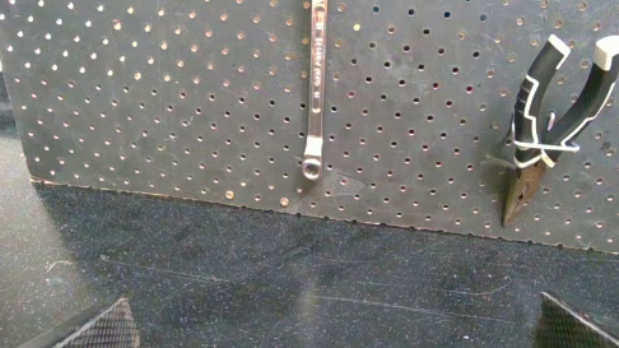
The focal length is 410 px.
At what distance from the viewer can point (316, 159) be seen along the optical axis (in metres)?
0.345

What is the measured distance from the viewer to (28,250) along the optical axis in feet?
1.109

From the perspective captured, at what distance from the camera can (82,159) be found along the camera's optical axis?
0.404m

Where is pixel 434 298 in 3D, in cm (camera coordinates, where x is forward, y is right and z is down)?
(30.3, 9.3, 9.2)

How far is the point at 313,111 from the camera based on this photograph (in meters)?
0.340

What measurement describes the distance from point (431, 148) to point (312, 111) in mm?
102

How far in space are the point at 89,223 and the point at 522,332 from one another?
1.173 ft

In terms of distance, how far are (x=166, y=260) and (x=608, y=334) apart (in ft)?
1.027

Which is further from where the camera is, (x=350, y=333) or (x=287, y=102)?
(x=287, y=102)

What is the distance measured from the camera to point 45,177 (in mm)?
422

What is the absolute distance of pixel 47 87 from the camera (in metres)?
0.377

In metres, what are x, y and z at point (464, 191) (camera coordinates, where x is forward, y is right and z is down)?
(0.349, 0.133, 0.015)

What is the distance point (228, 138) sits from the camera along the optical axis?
36.7cm

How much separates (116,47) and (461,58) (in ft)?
0.920

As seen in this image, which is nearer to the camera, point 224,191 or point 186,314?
point 186,314

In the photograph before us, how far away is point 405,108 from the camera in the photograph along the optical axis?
32.8 centimetres

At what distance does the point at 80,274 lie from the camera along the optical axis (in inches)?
12.48

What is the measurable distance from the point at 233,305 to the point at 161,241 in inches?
3.81

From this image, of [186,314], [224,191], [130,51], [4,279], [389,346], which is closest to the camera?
[389,346]

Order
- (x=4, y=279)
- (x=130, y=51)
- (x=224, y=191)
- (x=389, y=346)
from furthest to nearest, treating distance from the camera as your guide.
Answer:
1. (x=224, y=191)
2. (x=130, y=51)
3. (x=4, y=279)
4. (x=389, y=346)

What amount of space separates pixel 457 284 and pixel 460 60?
0.561 ft

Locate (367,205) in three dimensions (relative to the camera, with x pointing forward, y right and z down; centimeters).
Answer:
(37.1, 5.3, 2.9)

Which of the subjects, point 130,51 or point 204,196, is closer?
point 130,51
